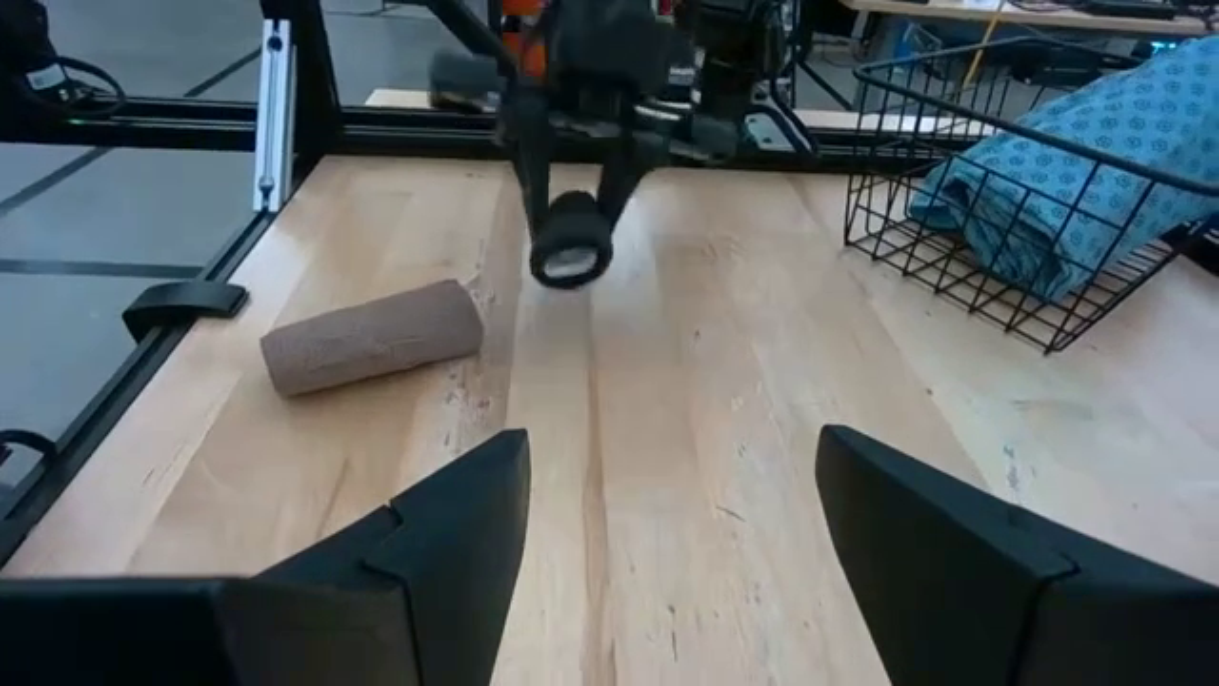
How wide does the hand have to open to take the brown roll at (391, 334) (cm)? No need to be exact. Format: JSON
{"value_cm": 4}
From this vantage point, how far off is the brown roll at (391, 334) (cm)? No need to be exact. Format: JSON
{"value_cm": 32}
